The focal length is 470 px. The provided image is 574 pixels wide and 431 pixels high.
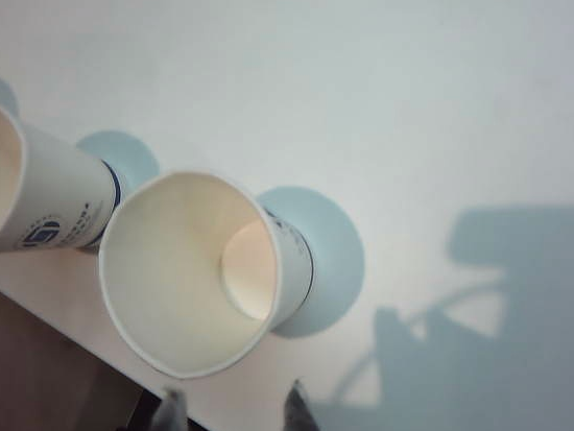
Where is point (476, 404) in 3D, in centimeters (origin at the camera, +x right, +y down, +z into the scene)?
(8.4, 8.4, 21.5)

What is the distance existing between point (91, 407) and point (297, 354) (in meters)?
1.104

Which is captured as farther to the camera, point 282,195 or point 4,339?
point 4,339

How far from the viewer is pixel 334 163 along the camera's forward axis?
24.9 cm

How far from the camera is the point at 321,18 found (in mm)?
261

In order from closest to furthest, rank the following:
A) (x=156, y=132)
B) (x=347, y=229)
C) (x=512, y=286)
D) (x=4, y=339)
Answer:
1. (x=512, y=286)
2. (x=347, y=229)
3. (x=156, y=132)
4. (x=4, y=339)

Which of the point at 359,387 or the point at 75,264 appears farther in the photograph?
the point at 75,264

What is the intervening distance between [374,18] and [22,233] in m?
0.205

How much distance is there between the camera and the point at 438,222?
0.229m

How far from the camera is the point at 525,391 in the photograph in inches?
8.26

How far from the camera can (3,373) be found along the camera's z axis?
49.16 inches

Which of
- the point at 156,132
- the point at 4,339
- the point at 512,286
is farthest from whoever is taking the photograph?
the point at 4,339

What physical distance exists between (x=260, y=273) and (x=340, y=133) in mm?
86

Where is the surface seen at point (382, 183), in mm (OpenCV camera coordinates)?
(48, -16, 240)

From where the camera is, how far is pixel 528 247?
21.6cm

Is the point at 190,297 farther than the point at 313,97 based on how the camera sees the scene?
No

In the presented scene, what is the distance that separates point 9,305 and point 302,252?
1299 mm

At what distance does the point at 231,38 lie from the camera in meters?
0.278

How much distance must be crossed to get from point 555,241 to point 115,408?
3.775 feet

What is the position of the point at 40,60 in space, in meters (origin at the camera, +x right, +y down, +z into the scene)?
(-0.168, -0.106, 0.321)

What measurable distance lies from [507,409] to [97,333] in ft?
0.720

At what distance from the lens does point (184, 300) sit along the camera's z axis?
0.721 feet

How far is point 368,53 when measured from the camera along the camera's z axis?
25.1 centimetres
